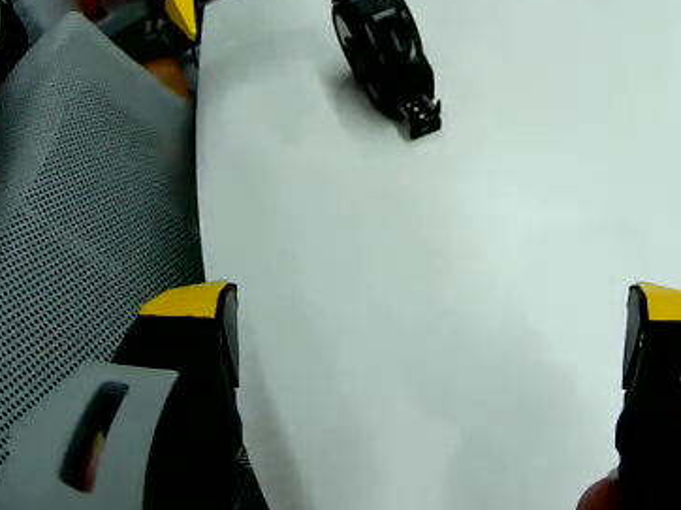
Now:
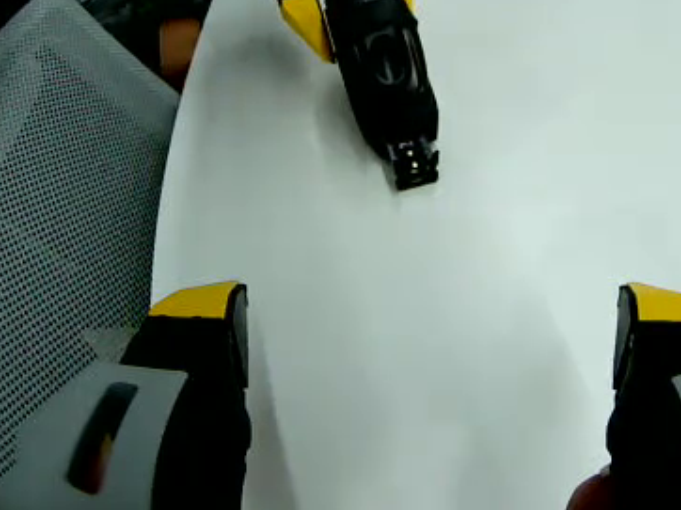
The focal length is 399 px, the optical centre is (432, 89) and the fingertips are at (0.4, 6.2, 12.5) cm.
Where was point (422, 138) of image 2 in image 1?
[424, 96]
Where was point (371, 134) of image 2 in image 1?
[382, 100]
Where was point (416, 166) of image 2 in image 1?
[423, 117]
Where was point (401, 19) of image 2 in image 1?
[399, 4]
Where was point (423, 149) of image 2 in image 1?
[426, 103]
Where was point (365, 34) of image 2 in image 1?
[373, 14]
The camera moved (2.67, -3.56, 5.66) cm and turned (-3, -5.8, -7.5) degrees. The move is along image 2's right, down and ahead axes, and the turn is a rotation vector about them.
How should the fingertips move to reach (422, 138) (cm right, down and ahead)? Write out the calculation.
In image 1: (424, 96)
Lens distortion: small
Without the rotation = (424, 96) rotated by (3, 5.8, 7.5) degrees = (465, 77)
Parallax in y = 77 - 138 = -61 px
Pixels from centre = 77 - 89 = -12 px
Depth = (focal length × move down - pixels from centre × move ahead) / parallax = (399 × (-3.56) - (-12) × 5.66) / (-61) = (-1420.44 - (-67.92)) / (-61) = -1352.52 / (-61) = 22.2 cm
Right of the camera = (x - centre x) × depth / focal length = (422 - 432) × 22.2 / 399 = -0.6 cm
Down from the camera = (y - centre y) × depth / focal length = (138 - 89) × 22.2 / 399 = 2.7 cm
From the fingertips = (right, down, depth) - fingertips = (-0.6, 2.7, 22.2) - (0.4, 6.2, 12.5) = (-1.0, -3.5, 9.7) cm
Between the fingers? no
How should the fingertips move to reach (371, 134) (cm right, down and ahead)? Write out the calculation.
In image 1: (382, 100)
Lens distortion: small
Without the rotation = (382, 100) rotated by (3, 5.8, 7.5) degrees = (423, 75)
Parallax in y = 75 - 134 = -59 px
Pixels from centre = 75 - 89 = -14 px
Depth = (focal length × move down - pixels from centre × move ahead) / parallax = (399 × (-3.56) - (-14) × 5.66) / (-59) = (-1420.44 - (-79.24)) / (-59) = -1341.2 / (-59) = 22.7 cm
Right of the camera = (x - centre x) × depth / focal length = (371 - 432) × 22.7 / 399 = -3.5 cm
Down from the camera = (y - centre y) × depth / focal length = (134 - 89) × 22.7 / 399 = 2.6 cm
From the fingertips = (right, down, depth) - fingertips = (-3.5, 2.6, 22.7) - (0.4, 6.2, 12.5) = (-3.9, -3.6, 10.2) cm
Between the fingers? no
